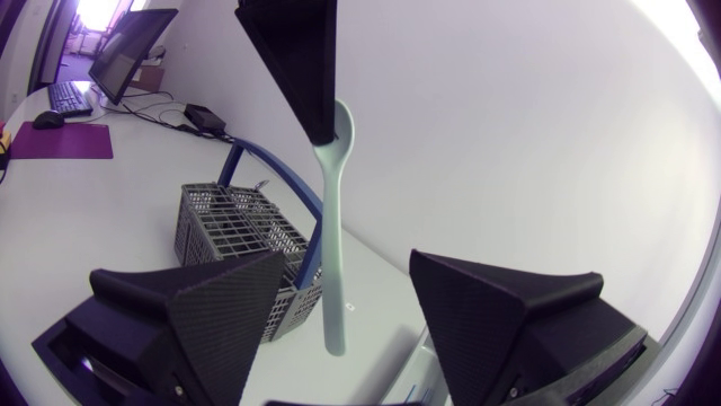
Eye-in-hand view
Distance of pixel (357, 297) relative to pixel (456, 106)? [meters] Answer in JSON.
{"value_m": 0.517}
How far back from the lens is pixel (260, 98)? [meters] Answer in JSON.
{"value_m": 0.931}
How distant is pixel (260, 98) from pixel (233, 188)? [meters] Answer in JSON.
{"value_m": 0.667}
